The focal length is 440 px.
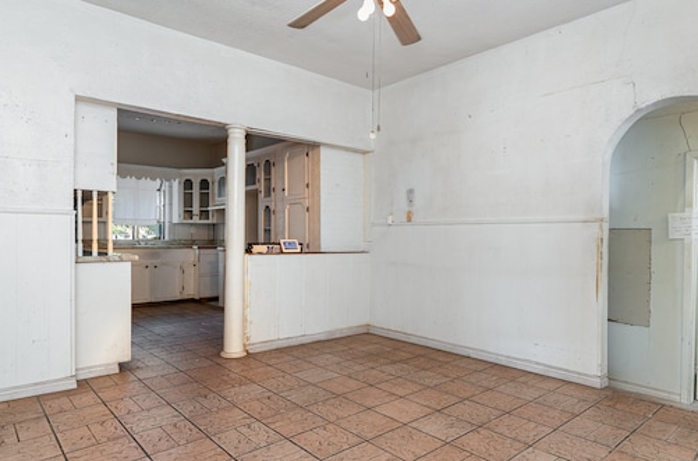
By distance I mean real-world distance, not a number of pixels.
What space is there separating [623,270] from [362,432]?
3.27m

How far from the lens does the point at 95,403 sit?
10.9 feet

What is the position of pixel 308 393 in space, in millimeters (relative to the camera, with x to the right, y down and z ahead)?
(-316, 1295, 3518)

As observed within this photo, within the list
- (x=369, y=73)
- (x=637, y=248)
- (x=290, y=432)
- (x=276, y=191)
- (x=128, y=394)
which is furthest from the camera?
(x=276, y=191)

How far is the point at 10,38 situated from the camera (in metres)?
3.45

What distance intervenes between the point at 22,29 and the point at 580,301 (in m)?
4.93

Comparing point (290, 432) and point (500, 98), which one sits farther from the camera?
point (500, 98)

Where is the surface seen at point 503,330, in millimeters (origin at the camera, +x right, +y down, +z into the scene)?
(1509, 977, 4251)

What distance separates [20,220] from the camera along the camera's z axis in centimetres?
346

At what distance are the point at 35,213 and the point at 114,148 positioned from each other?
869mm

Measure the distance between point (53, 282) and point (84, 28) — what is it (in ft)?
6.78

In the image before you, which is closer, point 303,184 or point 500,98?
point 500,98

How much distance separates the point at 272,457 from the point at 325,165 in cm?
377

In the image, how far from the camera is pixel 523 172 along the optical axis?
4.14 m

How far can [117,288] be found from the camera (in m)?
4.05

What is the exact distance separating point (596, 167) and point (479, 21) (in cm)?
161

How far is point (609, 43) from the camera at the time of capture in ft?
11.8

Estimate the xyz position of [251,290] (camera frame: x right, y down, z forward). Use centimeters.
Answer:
(-104, 65, 482)

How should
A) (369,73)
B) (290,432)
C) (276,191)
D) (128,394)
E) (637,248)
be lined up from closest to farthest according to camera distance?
1. (290,432)
2. (128,394)
3. (637,248)
4. (369,73)
5. (276,191)

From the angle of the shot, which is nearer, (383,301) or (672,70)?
(672,70)

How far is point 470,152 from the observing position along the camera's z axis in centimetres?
462

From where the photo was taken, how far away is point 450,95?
4.84 meters

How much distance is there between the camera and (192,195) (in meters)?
9.10
